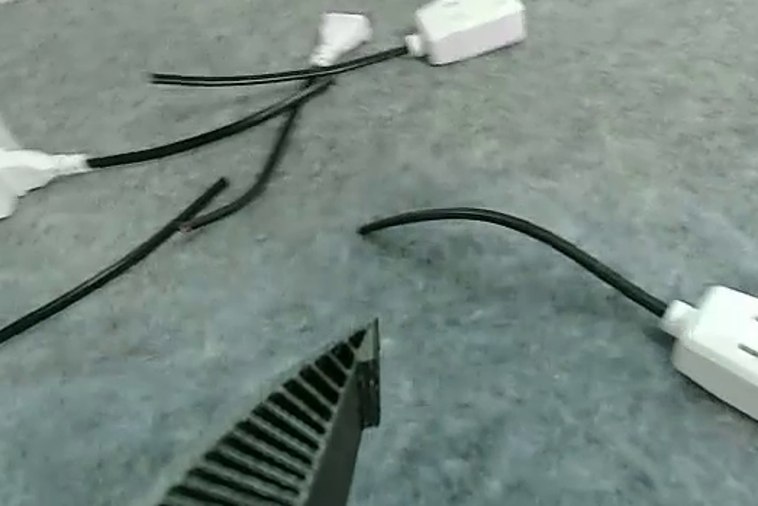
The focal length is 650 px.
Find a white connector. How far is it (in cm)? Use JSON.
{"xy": [344, 32], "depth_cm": 33.8}
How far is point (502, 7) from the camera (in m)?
0.316
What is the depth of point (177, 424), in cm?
23.2
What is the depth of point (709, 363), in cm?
19.7
